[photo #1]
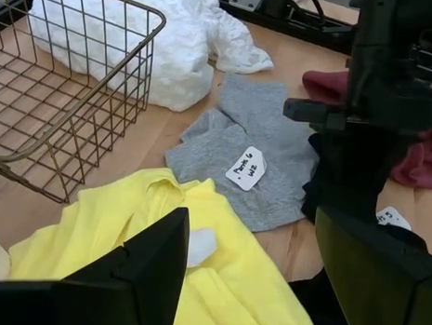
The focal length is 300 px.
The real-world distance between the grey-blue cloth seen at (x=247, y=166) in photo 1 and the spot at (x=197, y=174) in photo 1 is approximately six centimetres.
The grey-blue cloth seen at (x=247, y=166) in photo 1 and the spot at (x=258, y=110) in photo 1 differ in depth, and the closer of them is the grey-blue cloth seen at (x=247, y=166) in photo 1.
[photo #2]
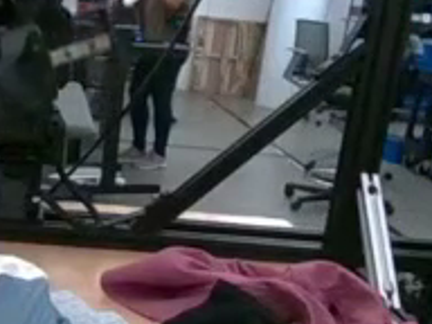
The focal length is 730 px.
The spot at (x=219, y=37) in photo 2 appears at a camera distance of five hundred seventy centimetres.
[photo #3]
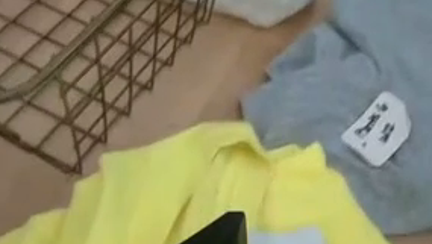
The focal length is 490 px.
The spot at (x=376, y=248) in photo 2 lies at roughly seventy-six centimetres from the camera.
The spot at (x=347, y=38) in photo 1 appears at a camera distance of fifty-two centimetres.
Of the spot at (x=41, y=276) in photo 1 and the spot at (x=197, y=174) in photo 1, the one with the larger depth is the spot at (x=197, y=174) in photo 1.
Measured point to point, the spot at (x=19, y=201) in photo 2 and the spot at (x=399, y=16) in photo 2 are forty-three centimetres apart.
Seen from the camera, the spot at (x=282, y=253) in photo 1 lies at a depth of thirty-one centimetres.
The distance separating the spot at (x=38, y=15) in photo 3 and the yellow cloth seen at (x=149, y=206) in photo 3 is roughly twenty centimetres.
